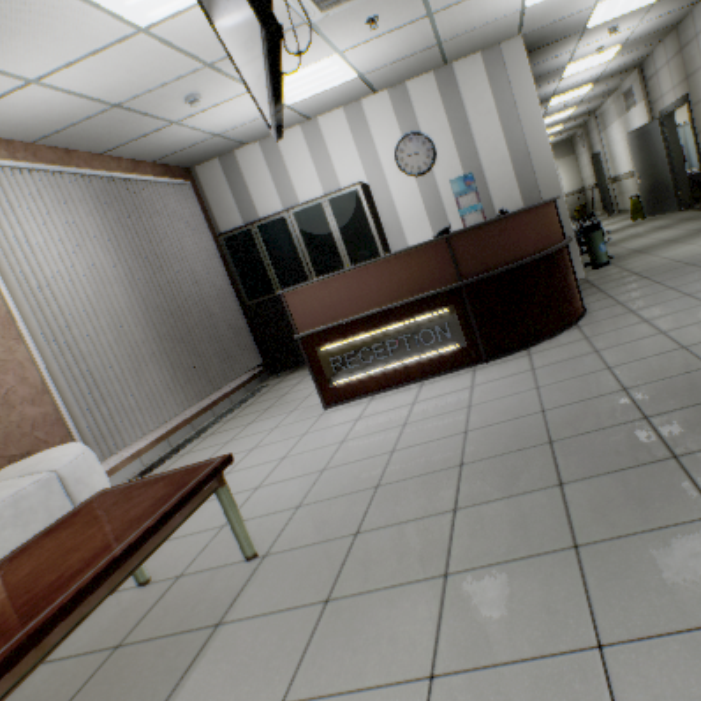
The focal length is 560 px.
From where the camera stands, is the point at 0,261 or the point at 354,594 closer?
the point at 354,594

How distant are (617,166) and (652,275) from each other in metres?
12.4

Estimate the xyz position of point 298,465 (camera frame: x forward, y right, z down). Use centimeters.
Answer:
(411, -35, 83)

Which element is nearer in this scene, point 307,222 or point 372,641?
point 372,641

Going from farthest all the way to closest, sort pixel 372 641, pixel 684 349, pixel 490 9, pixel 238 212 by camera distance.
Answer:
1. pixel 238 212
2. pixel 490 9
3. pixel 684 349
4. pixel 372 641

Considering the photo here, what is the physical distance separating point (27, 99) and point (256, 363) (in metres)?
4.32

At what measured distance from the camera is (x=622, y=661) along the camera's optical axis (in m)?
1.39

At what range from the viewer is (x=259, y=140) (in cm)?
844

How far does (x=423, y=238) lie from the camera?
8.20 m

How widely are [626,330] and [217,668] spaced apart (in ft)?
12.6

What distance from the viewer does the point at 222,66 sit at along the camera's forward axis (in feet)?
18.1

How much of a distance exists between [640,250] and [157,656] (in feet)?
27.7

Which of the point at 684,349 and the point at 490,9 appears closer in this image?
the point at 684,349

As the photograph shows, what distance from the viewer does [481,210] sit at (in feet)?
25.9

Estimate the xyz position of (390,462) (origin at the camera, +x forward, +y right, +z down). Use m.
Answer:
(3.49, 0.26, 0.70)

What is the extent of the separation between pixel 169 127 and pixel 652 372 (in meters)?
5.82

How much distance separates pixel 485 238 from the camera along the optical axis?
480 centimetres

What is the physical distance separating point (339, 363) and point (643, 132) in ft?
35.5

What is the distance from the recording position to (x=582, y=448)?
2.67 m

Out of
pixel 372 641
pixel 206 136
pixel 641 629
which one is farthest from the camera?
pixel 206 136

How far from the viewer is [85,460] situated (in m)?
4.26

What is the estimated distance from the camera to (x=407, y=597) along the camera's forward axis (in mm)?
2053

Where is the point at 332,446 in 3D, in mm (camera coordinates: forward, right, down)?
(4269, -113, 727)
